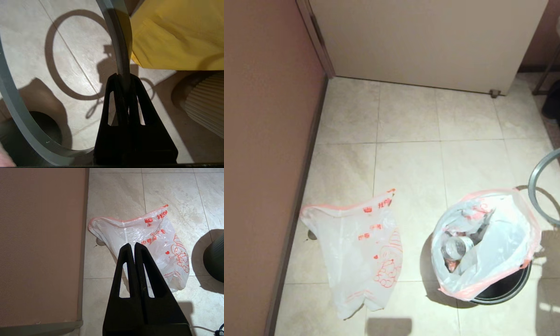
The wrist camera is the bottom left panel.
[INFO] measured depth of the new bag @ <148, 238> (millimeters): 728
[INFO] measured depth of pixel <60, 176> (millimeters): 475
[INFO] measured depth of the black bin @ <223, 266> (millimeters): 593
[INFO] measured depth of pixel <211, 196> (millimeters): 904
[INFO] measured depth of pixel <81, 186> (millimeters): 755
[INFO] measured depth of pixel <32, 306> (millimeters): 303
